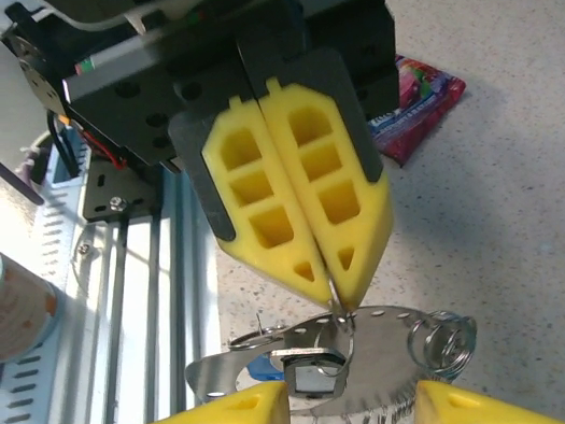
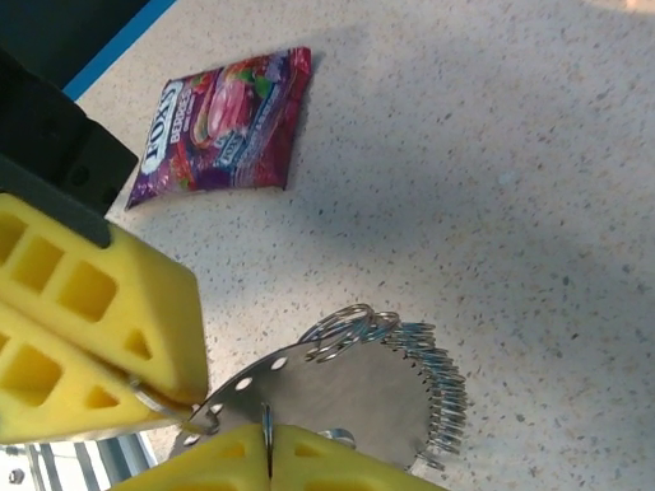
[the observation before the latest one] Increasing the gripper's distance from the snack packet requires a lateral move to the left.
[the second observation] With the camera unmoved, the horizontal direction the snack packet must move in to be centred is right.
